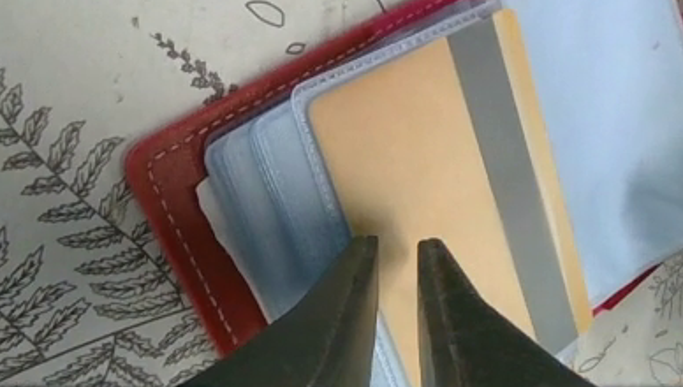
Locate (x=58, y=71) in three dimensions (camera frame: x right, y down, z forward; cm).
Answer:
(-4.5, -2.0, 12.3)

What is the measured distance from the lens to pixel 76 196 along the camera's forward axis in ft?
0.420

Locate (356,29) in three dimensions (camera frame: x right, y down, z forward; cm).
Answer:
(0.3, -3.4, 15.6)

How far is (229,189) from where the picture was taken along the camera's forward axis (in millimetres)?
138

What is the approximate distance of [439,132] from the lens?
156 mm

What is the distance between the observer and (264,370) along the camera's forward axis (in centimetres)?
8.4

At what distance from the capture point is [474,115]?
0.160m

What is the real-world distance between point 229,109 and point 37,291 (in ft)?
0.145

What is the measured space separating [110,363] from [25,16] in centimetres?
6.0

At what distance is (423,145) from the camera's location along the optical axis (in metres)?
0.155

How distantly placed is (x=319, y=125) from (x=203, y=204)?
2.6 centimetres

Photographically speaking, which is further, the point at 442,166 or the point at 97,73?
the point at 442,166

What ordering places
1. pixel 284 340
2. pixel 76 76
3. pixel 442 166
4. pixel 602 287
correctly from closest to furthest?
pixel 284 340 → pixel 76 76 → pixel 442 166 → pixel 602 287

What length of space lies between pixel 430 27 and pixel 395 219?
42 mm

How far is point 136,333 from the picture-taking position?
0.453 feet

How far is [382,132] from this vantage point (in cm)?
14.9

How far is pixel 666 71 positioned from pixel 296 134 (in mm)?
114

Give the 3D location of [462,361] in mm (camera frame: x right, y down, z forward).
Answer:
(14, 19, 85)

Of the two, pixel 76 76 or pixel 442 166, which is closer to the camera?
pixel 76 76

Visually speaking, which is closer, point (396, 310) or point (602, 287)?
point (396, 310)

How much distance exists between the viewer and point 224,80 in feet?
0.461

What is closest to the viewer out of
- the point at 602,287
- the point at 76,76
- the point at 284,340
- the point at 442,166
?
the point at 284,340
